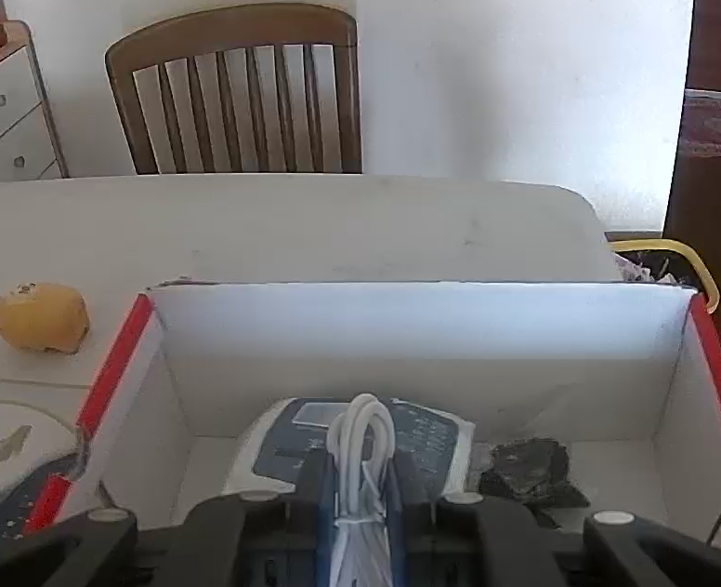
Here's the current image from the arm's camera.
deeper object, point (86, 40) vs point (272, 264) = point (86, 40)
farthest of point (545, 266) and point (153, 82) = point (153, 82)
camera distance point (364, 113) minus point (354, 249) (mm) = 732
point (227, 81) camera distance (mm) = 1211
line length point (272, 264) to point (227, 81) (mm) = 785
